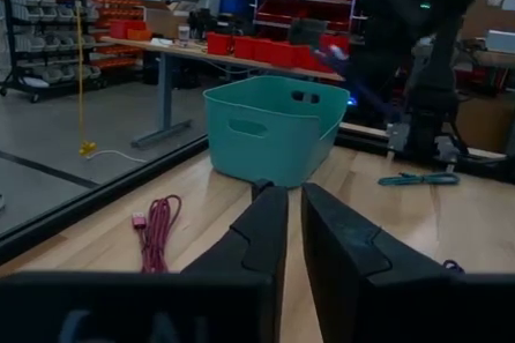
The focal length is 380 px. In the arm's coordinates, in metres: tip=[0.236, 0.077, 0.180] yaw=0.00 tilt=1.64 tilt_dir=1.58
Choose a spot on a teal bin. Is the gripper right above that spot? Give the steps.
Teal bin: at (275, 116)
Where the gripper would land: below the image
Offset right in the image ≈ 0.008 m
Offset up in the image ≈ 0.389 m
Image right, in the arm's axes = (cos(yaw), sin(yaw)) = (cos(0.00), sin(0.00)) = (1.000, 0.000)
Image up, in the arm's axes = (-sin(yaw), cos(yaw)) = (0.000, 1.000)
Move = offset right × image right + offset up × image up = 0.008 × (1.000, 0.000) + 0.389 × (0.000, 1.000) = (0.008, 0.389) m
New position = tip + move = (0.236, 0.077) + (0.008, 0.389) = (0.244, 0.466) m
Distance to move = √(0.008² + 0.389²) = 0.389 m
Lined up (within 0.02 m)? 0.389 ≥ 0.02, so no
